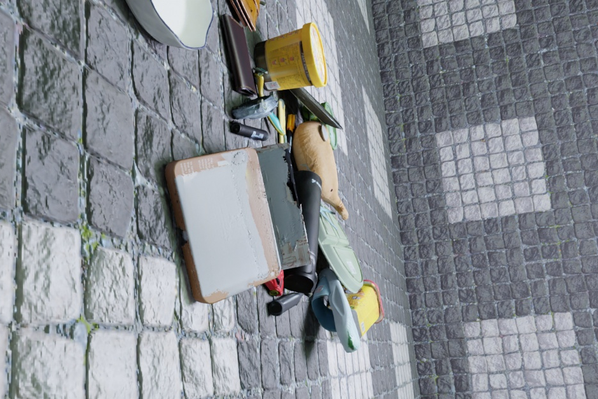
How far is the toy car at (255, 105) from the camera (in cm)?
96.4
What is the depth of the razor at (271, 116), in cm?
107.9
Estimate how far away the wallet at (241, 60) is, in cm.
97.8
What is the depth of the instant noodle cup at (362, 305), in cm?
136.3
